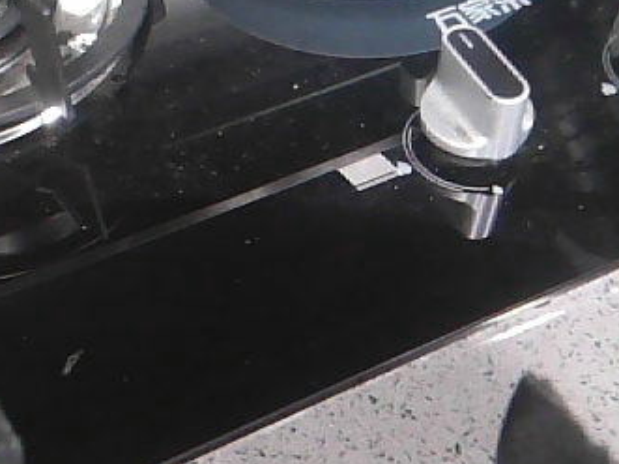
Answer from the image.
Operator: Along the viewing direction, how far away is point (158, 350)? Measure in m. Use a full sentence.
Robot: Measured from the camera, point (158, 350) is 0.30 metres away.
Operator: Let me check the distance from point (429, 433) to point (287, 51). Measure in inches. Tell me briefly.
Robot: Straight-line distance, point (429, 433) to point (287, 51): 7 inches.
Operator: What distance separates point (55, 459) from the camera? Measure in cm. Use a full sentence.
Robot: In camera coordinates, point (55, 459) has a depth of 27 centimetres.
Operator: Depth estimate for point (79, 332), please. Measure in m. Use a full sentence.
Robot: The estimated depth of point (79, 332) from the camera is 0.30 metres.
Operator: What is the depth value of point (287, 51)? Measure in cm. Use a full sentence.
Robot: Seen from the camera, point (287, 51) lies at a depth of 39 centimetres.
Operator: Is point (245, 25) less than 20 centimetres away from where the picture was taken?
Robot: no
